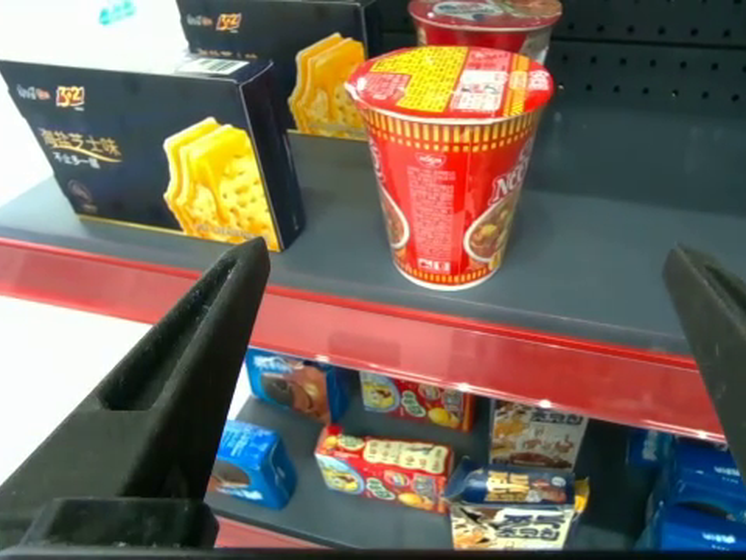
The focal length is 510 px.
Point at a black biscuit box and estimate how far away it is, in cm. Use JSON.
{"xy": [162, 148], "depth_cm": 27.9}
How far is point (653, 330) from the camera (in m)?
0.252
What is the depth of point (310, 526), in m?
0.566
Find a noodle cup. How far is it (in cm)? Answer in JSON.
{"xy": [454, 164], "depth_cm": 22.2}
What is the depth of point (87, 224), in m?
0.323
